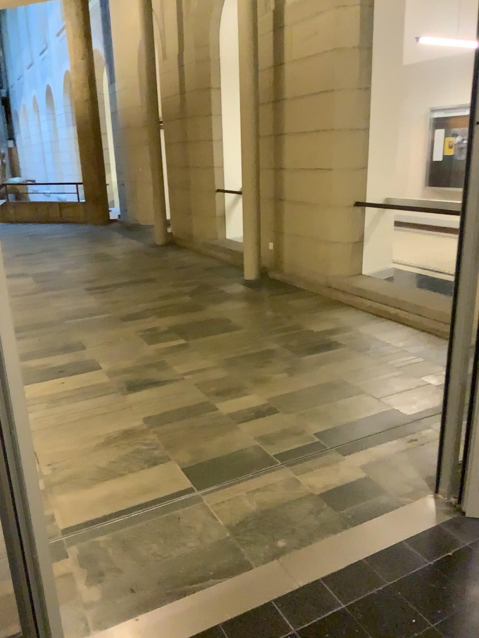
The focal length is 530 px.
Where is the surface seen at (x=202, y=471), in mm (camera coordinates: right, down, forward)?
(-178, 779, 2596)

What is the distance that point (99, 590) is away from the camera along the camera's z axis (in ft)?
6.14

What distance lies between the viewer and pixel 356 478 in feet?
8.18

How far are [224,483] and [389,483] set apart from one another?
762mm

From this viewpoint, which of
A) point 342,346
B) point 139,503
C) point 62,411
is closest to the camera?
point 139,503

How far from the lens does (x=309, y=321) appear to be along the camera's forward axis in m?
4.81

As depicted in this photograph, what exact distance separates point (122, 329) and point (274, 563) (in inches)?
122

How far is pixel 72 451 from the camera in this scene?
278cm

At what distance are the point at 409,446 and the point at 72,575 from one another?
172 cm

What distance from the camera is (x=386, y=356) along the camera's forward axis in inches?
156

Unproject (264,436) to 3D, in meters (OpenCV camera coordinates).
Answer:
(0.14, 0.68, 2.91)

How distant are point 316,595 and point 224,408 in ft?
4.88

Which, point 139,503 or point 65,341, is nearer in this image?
point 139,503

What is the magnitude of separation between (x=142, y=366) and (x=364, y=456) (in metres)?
1.85

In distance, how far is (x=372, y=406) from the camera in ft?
10.5

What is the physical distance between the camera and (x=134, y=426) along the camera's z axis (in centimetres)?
304

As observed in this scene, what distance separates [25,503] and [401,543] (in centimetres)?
146

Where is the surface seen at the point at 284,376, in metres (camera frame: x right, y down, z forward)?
(0.32, 0.45, 3.68)

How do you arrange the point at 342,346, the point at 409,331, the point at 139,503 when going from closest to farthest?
the point at 139,503
the point at 342,346
the point at 409,331

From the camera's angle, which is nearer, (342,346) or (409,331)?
(342,346)

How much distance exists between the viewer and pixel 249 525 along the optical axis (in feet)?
7.20

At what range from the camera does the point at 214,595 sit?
1.85 meters
